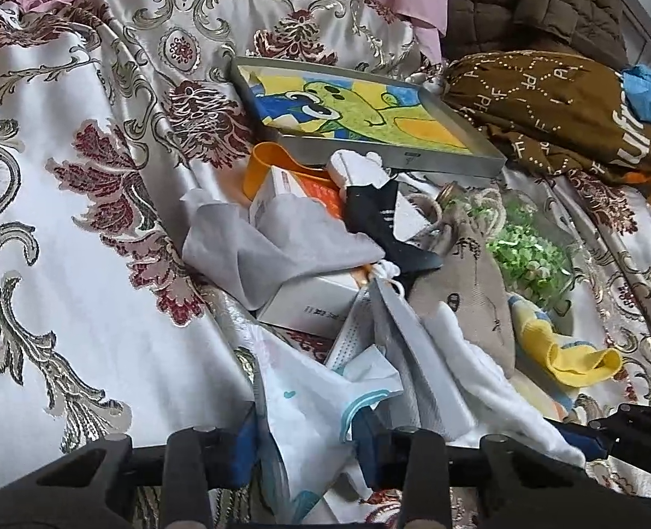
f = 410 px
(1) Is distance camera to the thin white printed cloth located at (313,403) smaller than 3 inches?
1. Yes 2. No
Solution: 2
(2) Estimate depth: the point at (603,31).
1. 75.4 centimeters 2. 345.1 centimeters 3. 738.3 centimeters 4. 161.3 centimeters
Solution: 1
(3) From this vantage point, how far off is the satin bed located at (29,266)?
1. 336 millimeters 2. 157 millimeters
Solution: 2
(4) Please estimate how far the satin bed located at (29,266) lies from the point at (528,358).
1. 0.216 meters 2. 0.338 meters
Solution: 2
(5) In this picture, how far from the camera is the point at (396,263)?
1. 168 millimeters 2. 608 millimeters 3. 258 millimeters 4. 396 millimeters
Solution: 3
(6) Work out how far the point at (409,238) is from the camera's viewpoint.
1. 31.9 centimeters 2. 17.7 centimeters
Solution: 1
